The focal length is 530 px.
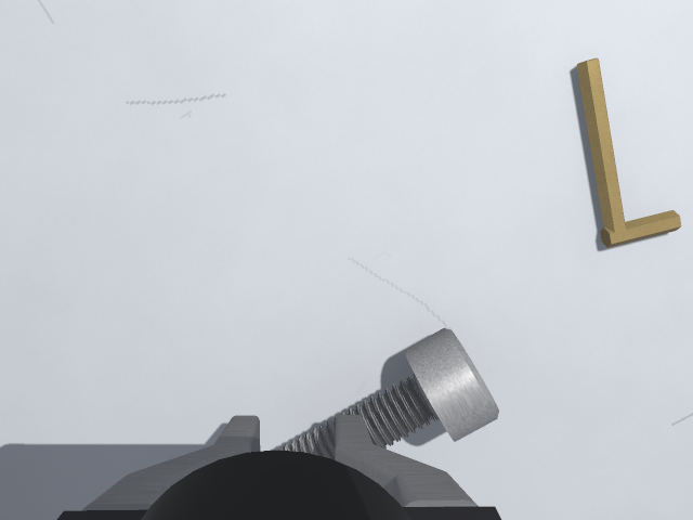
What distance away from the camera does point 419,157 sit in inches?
6.44

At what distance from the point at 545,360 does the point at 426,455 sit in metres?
0.051

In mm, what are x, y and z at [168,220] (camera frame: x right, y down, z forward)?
(-56, -12, 165)

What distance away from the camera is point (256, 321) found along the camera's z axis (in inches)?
6.72

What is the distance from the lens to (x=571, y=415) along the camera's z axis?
0.179 meters

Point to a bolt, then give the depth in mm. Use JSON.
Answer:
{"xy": [410, 403], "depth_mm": 156}

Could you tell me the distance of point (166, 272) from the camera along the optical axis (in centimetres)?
16.7

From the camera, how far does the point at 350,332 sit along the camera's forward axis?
17.2 centimetres

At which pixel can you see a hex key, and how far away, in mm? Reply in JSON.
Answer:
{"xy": [609, 171], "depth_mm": 160}

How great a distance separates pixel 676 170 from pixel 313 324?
125mm

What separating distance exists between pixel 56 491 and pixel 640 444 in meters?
0.200

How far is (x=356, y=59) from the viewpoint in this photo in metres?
0.158

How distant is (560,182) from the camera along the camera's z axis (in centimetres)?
16.6

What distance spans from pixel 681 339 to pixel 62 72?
0.700 feet

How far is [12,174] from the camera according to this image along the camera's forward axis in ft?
0.528

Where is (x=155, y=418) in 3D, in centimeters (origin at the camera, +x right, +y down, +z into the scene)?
(-6.3, 5.3, 17.5)
